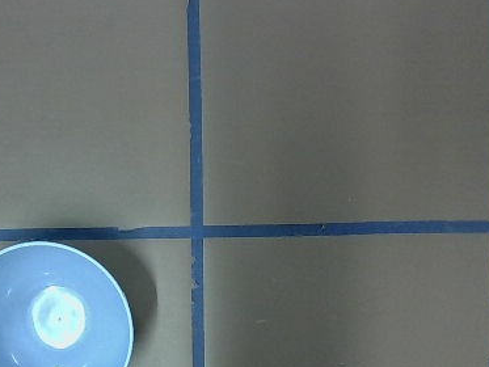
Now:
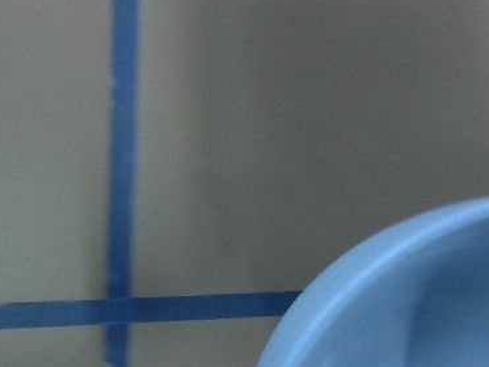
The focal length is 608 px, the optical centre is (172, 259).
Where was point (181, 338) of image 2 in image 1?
[234, 248]
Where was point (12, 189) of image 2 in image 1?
[156, 175]
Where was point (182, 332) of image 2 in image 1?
[235, 244]
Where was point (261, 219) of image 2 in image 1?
[274, 189]
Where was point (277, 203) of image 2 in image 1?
[282, 182]
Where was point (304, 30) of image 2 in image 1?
[295, 98]
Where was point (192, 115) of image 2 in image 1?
[239, 140]
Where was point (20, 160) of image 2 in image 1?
[160, 162]
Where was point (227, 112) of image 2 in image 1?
[257, 138]
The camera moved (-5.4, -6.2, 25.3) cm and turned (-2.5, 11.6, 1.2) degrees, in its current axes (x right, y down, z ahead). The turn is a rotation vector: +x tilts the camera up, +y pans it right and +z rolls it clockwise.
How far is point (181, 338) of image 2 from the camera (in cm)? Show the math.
Match in image 1: (234, 248)
Lens distortion: small
With the camera's turn undone = (234, 248) rotated by (2.5, -11.6, -1.2) degrees = (110, 221)
Shift in y = 221 - 338 = -117 px
Pixels from centre = 221 - 259 = -38 px
Depth = (focal length × move down - pixels from centre × move ahead) / shift = (608 × (-6.2) - (-38) × 25.3) / (-117) = (-3769.6 - (-961.4)) / (-117) = -2808.2 / (-117) = 24.0 cm
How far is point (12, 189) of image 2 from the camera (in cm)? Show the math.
Match in image 1: (156, 175)
Lens distortion: small
With the camera's turn undone = (156, 175) rotated by (2.5, -11.6, -1.2) degrees = (28, 147)
Shift in y = 147 - 189 = -42 px
Pixels from centre = 147 - 259 = -112 px
Depth = (focal length × move down - pixels from centre × move ahead) / shift = (608 × (-6.2) - (-112) × 25.3) / (-42) = (-3769.6 - (-2833.6)) / (-42) = -936 / (-42) = 22.3 cm
